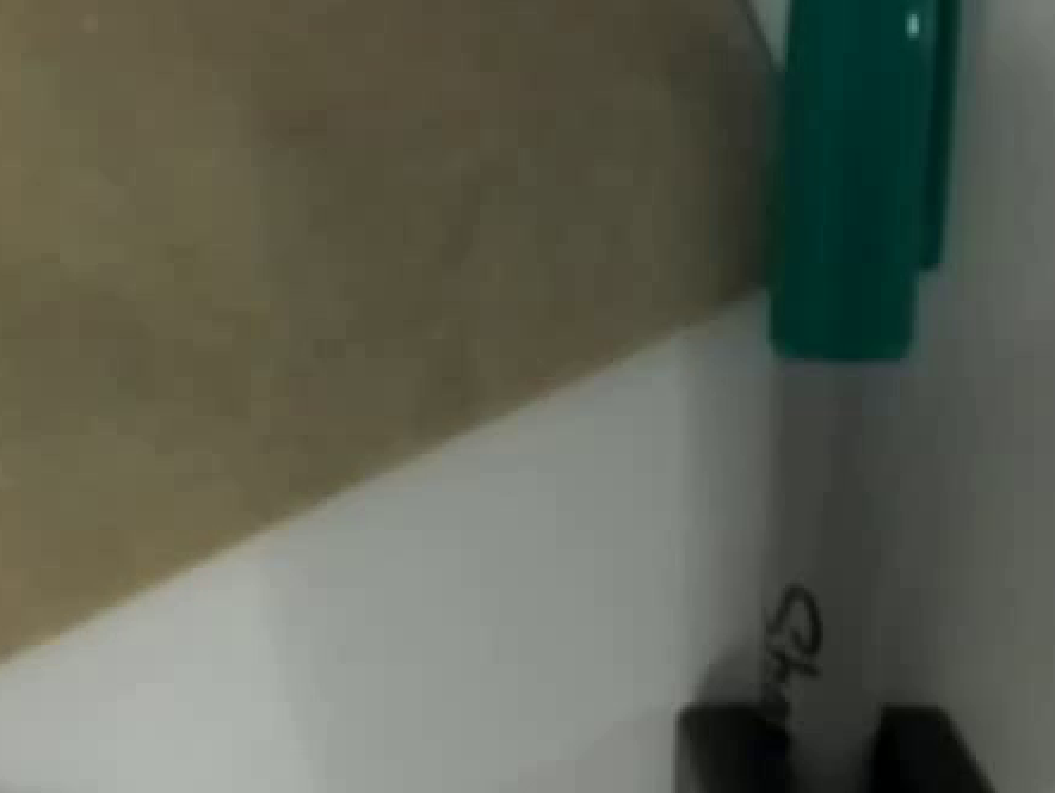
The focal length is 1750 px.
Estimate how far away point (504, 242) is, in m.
0.155
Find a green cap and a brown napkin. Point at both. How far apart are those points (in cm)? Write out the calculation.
Green cap: at (867, 127), depth ≈ 14.4 cm
Brown napkin: at (113, 127), depth ≈ 15.2 cm
Difference across the image ≈ 6.4 cm
Depth difference = 15.2 - 14.4 = 0.8 cm
Distance = sqrt(difference across the image^2 + depth difference^2) = sqrt(6.4^2 + 0.8^2) = 6.4 cm
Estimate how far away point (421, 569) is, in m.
0.164
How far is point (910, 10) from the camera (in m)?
0.142
